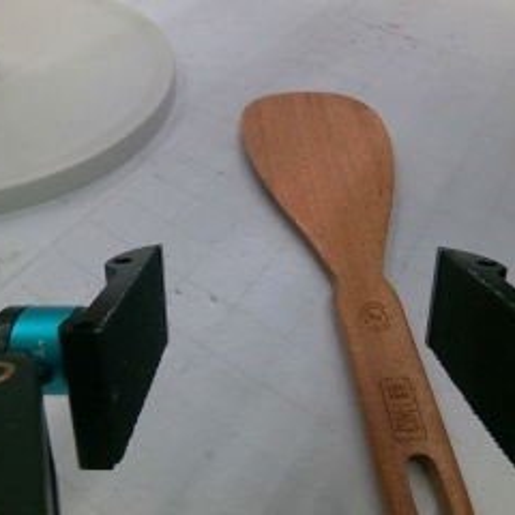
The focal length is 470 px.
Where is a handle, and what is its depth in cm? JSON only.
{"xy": [406, 430], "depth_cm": 14.5}
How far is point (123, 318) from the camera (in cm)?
8.3
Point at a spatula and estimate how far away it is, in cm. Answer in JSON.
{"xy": [318, 144], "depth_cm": 23.4}
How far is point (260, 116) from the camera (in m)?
0.244
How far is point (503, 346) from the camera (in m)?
0.083
